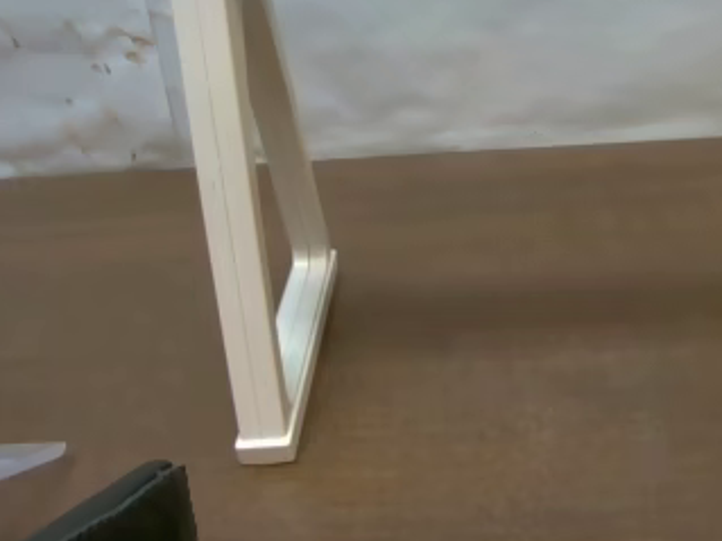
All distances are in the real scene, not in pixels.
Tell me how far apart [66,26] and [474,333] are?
0.421 m

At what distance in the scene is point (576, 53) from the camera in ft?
1.892

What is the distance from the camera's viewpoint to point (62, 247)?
0.563 metres

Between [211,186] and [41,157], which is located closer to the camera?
[211,186]

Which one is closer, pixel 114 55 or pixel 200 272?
pixel 200 272

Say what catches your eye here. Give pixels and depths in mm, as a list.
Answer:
- counter [546, 318]: 417 mm

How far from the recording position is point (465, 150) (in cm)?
62.6

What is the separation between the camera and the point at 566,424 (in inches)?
13.59

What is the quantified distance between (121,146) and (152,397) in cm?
31.9

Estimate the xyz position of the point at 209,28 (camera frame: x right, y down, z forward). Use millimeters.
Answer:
(-57, -93, 293)

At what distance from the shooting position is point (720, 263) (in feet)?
1.436

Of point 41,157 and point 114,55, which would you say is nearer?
point 114,55

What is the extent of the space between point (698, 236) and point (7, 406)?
41.7 centimetres

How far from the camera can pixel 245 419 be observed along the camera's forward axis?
1.144 ft

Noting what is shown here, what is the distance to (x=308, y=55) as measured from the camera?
0.605 meters

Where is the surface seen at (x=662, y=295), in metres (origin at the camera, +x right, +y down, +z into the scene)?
(0.178, 0.015, 0.417)

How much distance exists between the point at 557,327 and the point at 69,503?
25.3 cm

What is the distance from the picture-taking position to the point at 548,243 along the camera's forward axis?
18.99 inches
